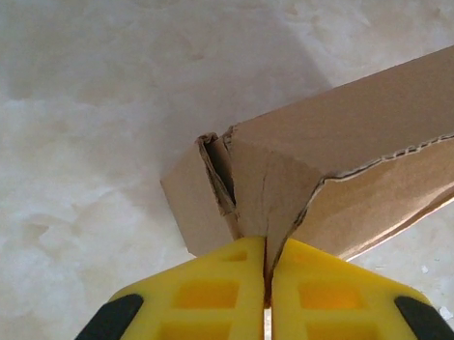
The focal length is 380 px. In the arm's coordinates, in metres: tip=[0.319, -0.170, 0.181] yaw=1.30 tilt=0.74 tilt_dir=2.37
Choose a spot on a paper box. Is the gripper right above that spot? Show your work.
Paper box: at (397, 115)
Where the gripper would land: (163, 212)
Error right in the image ≈ 0.025 m
Error up in the image ≈ 0.034 m
Image right, in the arm's axes = (cos(yaw), sin(yaw)) = (cos(1.30), sin(1.30)) = (0.267, 0.964)
Image up, in the arm's axes = (-sin(yaw), cos(yaw)) = (-0.964, 0.267)
Move = error right × image right + error up × image up = 0.025 × (0.267, 0.964) + 0.034 × (-0.964, 0.267) = (-0.026, 0.033) m
Target = tip + move = (0.319, -0.170) + (-0.026, 0.033) = (0.293, -0.137) m
Distance to move = √((-0.026)² + 0.033²) = 0.042 m
Lined up (within 0.02 m)? 0.042 ≥ 0.02, so no
